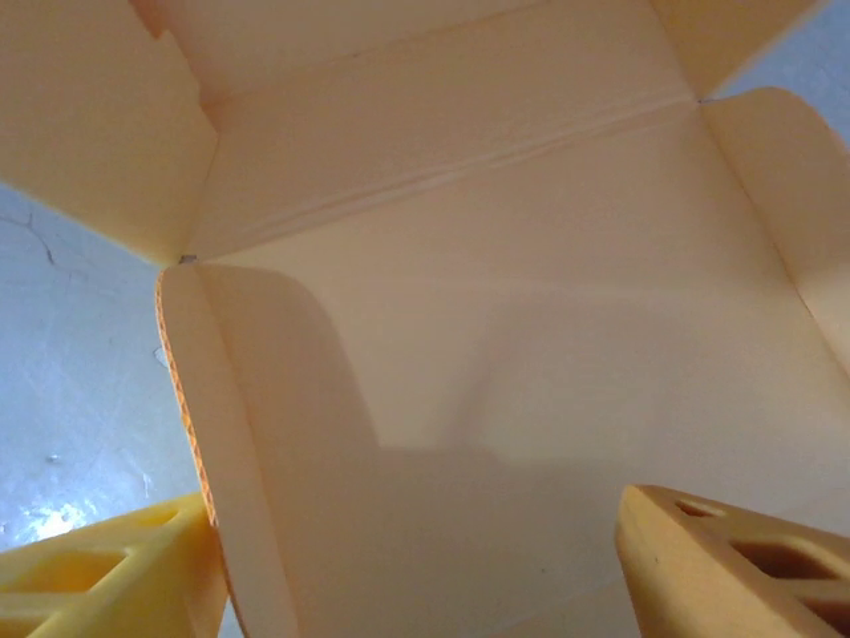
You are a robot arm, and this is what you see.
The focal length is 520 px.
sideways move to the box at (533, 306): Right 27 mm.
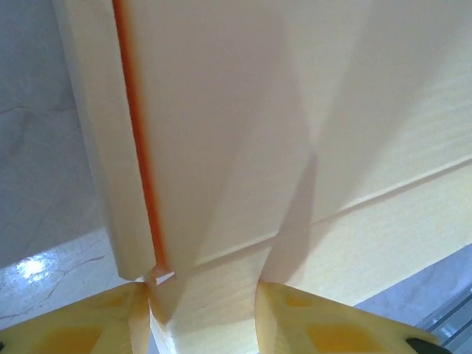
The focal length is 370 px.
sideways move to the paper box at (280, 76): Right 16 mm.
